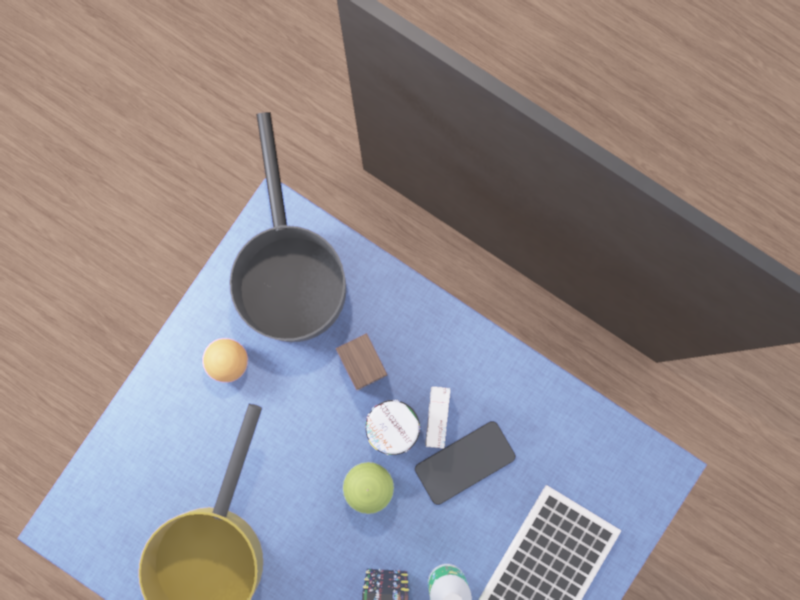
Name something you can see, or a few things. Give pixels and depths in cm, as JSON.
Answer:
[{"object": "ball", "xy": [225, 360], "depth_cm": 165.6}, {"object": "pot", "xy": [207, 543], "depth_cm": 169.4}]

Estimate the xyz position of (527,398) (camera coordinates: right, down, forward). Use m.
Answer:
(0.195, 0.151, 1.718)

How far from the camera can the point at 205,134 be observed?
2682mm

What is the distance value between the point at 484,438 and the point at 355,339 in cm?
25.2

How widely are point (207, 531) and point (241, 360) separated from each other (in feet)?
0.88

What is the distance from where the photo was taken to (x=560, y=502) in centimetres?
168.7

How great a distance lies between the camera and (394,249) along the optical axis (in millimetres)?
2658

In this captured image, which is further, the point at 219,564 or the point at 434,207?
the point at 434,207

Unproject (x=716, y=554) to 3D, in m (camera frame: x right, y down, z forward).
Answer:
(0.733, 0.590, 2.596)

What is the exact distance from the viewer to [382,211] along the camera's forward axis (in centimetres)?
266.6

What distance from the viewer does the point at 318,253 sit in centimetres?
173.3

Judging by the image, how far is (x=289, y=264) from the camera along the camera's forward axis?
1732 mm

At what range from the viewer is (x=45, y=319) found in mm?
2642

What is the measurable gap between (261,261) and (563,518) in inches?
23.79

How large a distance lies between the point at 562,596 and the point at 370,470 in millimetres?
347

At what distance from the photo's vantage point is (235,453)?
1.60 metres

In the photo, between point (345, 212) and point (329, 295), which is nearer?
point (329, 295)

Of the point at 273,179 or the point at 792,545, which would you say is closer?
the point at 273,179
